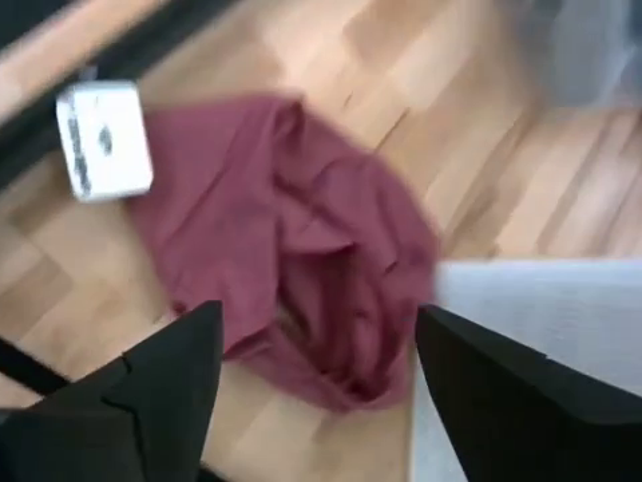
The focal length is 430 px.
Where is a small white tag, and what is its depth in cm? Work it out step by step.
Pixel: (104, 138)
Opposite edges: (93, 80), (114, 198)
Apparent size = √((114 - 93)² + (198 - 80)²) = 120 px
Real size ≈ 5.5 cm
Depth = focal length · real size / apparent size = 430 · 5.5 / 120 = 19.7 cm
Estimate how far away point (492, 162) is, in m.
0.37
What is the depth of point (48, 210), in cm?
19.9
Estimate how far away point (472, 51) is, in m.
0.35
